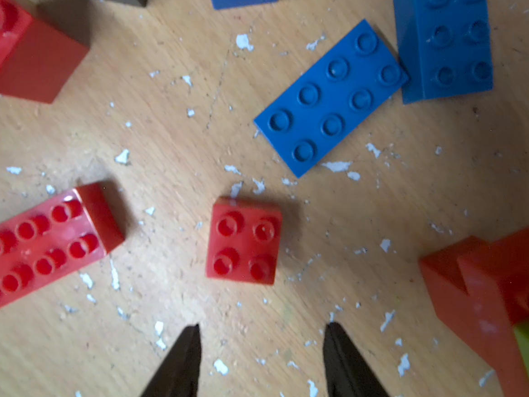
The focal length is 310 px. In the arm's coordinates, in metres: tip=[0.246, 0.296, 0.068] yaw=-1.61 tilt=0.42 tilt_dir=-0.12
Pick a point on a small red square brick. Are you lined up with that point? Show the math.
Small red square brick: at (242, 240)
Where the gripper would land: (252, 288)
Offset right in the image ≈ -0.004 m
Offset up in the image ≈ 0.019 m
Image right, in the arm's axes = (cos(yaw), sin(yaw)) = (cos(-1.61), sin(-1.61)) = (-0.039, -0.999)
Image up, in the arm's axes = (-sin(yaw), cos(yaw)) = (0.999, -0.039)
Move = offset right · image right + offset up · image up = -0.004 · (-0.039, -0.999) + 0.019 · (0.999, -0.039) = (0.019, 0.003) m
Target = tip + move = (0.246, 0.296) + (0.019, 0.003) = (0.265, 0.299) m
Distance to move = √(0.019² + 0.003²) = 0.019 m
Lined up (within 0.02 m)? 0.019 < 0.02, so yes
